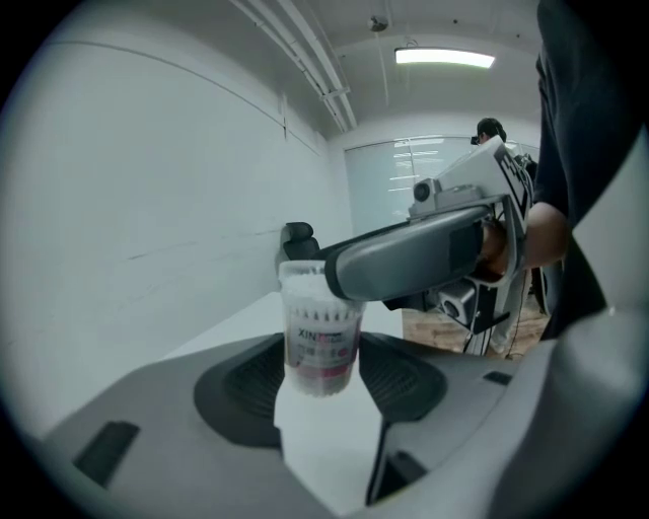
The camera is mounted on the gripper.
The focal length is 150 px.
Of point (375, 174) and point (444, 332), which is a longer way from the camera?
Point (375, 174).
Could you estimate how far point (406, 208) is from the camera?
About 2.30m.
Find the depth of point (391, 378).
About 0.06m.
